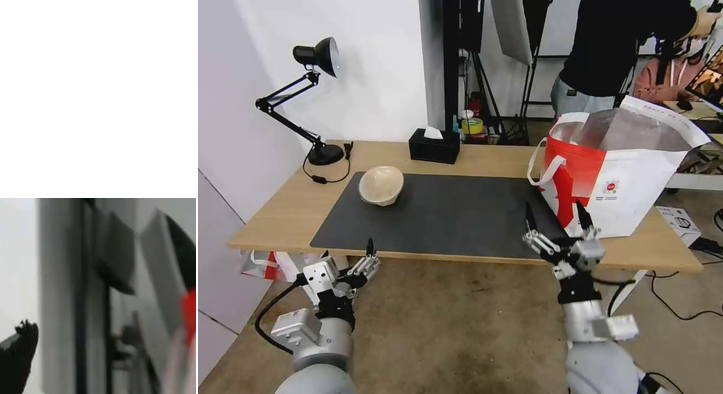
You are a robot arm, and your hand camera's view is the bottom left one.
From the look of it, pixel (15, 240) is 94 centimetres from the camera.
The camera sees pixel (130, 310) at a depth of 296 centimetres.
The camera is separated from pixel (63, 303) by 107 centimetres.
Of pixel (145, 306) and pixel (126, 353), the more distant from the viewpoint is pixel (145, 306).
Along the optical axis, pixel (122, 307) is offset behind pixel (115, 344) by 74 centimetres.
